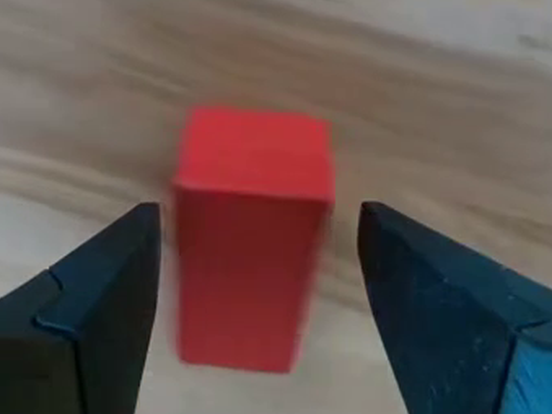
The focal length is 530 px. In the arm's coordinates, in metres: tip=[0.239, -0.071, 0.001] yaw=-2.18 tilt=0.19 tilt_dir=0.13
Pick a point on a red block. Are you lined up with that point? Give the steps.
Red block: pixel (254, 171)
Going straight down, the gripper lands at: (267, 223)
Offset right in the picture ≈ -0.002 m
Offset up in the picture ≈ 0.012 m
Picture right, in the arm's axes = (cos(yaw), sin(yaw)) = (cos(-2.18), sin(-2.18)) = (-0.572, -0.820)
Picture up, in the arm's axes = (-sin(yaw), cos(yaw)) = (0.820, -0.572)
Move = offset right · picture right + offset up · picture up = -0.002 · (-0.572, -0.820) + 0.012 · (0.820, -0.572) = (0.011, -0.005) m
New position = tip + move = (0.239, -0.071) + (0.011, -0.005) = (0.250, -0.076) m
Length of the move = √(0.011² + (-0.005)²) = 0.012 m
Lined up (within 0.02 m)? 0.012 < 0.02, so yes
